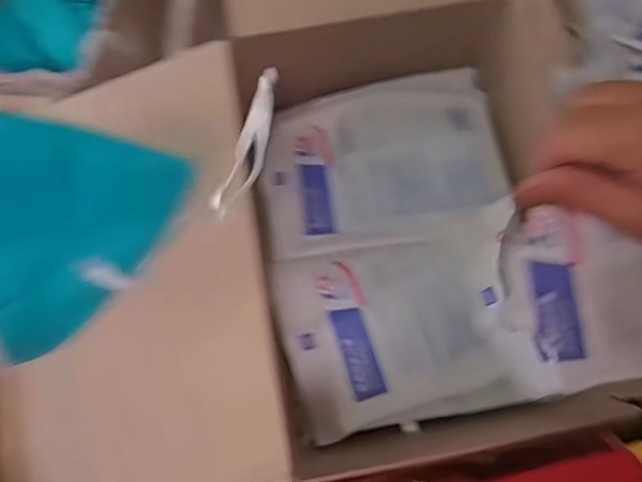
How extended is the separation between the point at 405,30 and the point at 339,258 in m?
0.193

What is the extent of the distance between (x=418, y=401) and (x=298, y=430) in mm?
84

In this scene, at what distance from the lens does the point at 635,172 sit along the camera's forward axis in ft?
0.761

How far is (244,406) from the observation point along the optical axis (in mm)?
316

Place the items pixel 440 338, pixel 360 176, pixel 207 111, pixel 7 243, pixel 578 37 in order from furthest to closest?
pixel 578 37
pixel 360 176
pixel 440 338
pixel 207 111
pixel 7 243

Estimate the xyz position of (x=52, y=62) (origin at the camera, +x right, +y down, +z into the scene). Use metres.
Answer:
(-0.425, -0.283, 0.858)

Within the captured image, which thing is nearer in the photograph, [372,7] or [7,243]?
[7,243]

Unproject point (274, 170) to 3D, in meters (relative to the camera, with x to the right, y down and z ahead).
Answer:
(-0.035, -0.054, 0.422)

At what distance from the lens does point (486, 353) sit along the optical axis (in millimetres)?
362

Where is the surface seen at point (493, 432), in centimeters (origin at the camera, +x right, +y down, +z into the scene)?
(10.9, 11.9, 35.8)

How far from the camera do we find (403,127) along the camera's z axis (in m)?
0.439

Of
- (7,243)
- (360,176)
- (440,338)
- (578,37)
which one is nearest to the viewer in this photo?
(7,243)

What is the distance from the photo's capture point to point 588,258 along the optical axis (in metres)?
0.288

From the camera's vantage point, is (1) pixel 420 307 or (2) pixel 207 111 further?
(1) pixel 420 307

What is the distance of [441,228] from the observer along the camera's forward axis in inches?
15.09

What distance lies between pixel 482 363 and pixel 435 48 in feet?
0.787

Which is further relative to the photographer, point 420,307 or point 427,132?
point 427,132

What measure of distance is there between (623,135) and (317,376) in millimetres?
238

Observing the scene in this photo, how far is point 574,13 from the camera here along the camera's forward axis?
1.987 feet

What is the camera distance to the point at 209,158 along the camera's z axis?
0.322 metres

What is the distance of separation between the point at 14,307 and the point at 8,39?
822 mm

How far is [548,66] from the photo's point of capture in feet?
1.896

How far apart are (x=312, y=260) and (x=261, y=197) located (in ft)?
0.208
